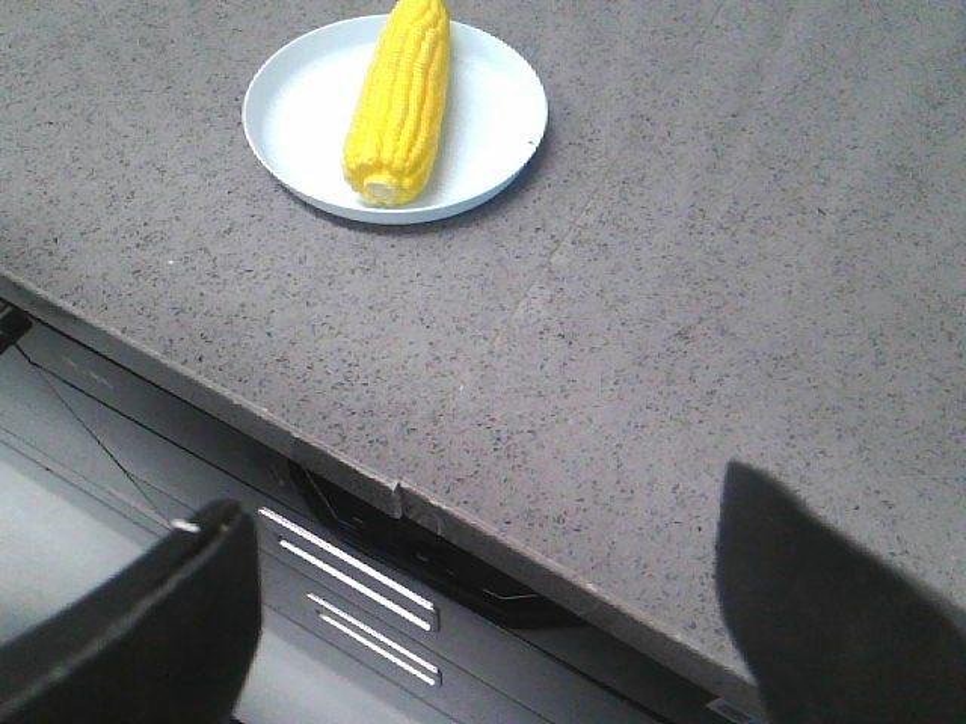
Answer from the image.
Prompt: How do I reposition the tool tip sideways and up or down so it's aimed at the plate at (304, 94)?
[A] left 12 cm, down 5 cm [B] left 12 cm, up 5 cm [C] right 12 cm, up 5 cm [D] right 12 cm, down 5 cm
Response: [B] left 12 cm, up 5 cm

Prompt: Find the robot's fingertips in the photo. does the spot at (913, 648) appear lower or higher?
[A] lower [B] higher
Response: [A] lower

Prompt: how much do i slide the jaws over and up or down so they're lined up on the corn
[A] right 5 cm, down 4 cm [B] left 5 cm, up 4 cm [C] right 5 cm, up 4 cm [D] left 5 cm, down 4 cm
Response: [B] left 5 cm, up 4 cm

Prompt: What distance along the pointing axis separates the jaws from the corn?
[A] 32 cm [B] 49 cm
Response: [A] 32 cm

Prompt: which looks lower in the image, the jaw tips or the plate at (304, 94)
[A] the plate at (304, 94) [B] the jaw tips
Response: [B] the jaw tips

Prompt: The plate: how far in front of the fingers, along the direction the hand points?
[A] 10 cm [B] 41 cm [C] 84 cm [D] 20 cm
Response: [B] 41 cm

